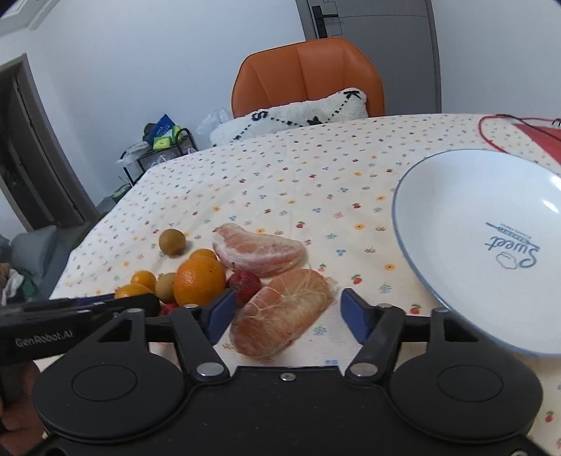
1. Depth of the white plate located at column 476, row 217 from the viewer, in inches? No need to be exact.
7
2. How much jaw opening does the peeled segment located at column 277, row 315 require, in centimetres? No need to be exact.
4
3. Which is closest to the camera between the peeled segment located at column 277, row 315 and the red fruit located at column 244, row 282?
peeled segment
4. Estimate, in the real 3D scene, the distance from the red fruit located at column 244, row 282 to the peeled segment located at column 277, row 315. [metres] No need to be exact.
0.04
